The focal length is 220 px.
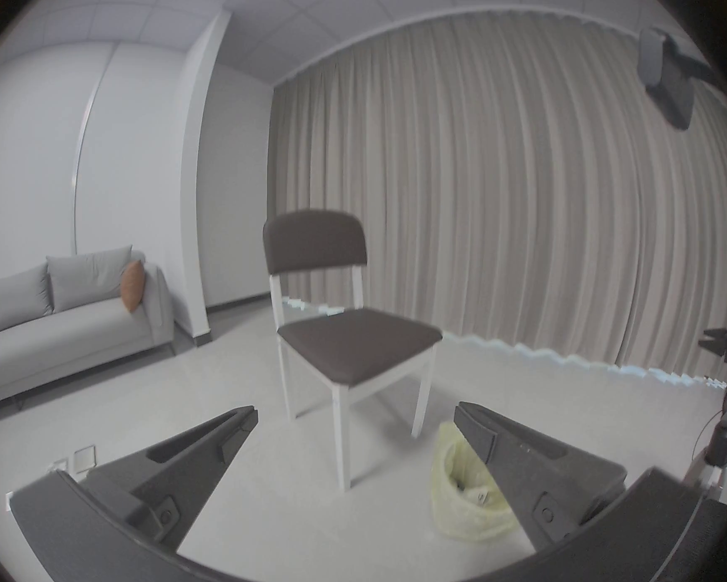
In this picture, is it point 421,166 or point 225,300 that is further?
point 225,300

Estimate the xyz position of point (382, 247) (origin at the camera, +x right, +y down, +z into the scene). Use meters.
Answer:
(0.166, -0.373, 1.840)

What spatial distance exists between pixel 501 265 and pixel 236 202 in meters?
2.678

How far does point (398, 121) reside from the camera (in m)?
1.544

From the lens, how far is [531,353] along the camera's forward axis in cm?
126.9

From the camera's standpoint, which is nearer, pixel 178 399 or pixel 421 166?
pixel 178 399

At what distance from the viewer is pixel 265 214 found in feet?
8.224

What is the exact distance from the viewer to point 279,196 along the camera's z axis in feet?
7.873

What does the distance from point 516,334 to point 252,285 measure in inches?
106.57

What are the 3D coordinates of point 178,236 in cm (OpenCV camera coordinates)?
(-123.5, -38.4, 114.4)

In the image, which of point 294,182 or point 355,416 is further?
point 294,182

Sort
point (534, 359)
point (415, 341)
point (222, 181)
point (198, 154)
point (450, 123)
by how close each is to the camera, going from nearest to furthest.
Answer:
1. point (415, 341)
2. point (534, 359)
3. point (450, 123)
4. point (198, 154)
5. point (222, 181)

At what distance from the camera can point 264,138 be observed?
2.299 meters

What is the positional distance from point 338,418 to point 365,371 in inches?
5.41

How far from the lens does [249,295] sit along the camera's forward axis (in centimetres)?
242.0

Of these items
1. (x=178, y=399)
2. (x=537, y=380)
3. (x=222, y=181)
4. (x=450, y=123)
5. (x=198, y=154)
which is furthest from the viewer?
(x=222, y=181)

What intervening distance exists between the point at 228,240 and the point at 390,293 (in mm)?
1865

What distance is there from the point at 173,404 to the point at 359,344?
3.243 feet

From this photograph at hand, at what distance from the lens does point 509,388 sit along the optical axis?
93.9cm

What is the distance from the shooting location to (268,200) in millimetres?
2501

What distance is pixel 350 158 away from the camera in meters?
1.814

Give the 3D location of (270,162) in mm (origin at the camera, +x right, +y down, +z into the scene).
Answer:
(-1165, -1656, 2392)

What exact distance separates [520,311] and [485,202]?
0.789 metres
